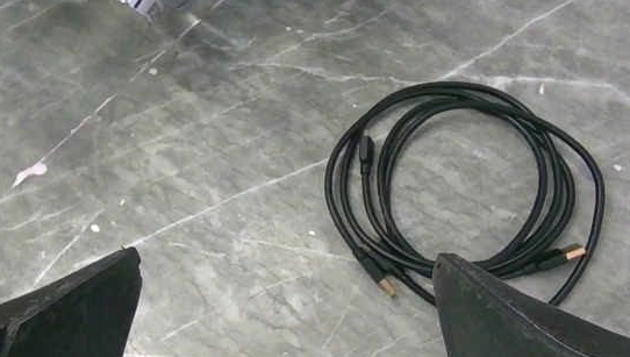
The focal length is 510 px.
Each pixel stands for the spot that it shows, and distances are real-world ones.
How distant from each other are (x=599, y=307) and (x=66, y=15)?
1.645ft

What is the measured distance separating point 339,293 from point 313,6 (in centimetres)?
24.4

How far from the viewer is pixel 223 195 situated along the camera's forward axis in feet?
1.27

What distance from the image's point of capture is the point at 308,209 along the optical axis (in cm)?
37.3

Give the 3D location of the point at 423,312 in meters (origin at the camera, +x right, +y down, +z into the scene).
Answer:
(0.073, 0.090, 0.337)

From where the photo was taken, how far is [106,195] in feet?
1.31

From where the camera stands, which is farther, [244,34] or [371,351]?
[244,34]

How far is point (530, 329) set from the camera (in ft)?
0.28

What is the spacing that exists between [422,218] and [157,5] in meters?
0.25

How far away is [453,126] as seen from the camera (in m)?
0.38

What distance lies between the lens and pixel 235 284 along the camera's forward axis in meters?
0.36

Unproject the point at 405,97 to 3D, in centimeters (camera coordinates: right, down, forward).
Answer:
(6.8, -6.1, 38.8)

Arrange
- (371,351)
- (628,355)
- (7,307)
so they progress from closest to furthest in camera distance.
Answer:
(628,355) < (7,307) < (371,351)

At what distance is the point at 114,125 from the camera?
422 millimetres

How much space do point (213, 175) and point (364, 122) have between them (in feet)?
0.41

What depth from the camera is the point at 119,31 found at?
45.7 centimetres

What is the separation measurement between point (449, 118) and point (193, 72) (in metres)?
0.21

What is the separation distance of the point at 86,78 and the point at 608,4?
43.5 centimetres

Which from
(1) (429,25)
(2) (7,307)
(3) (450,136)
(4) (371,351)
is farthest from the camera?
(1) (429,25)

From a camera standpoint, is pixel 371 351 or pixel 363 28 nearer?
pixel 371 351

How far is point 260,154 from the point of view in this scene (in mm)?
394

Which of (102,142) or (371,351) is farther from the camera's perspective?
(102,142)

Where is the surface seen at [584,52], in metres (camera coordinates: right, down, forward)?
(0.204, -0.095, 0.389)
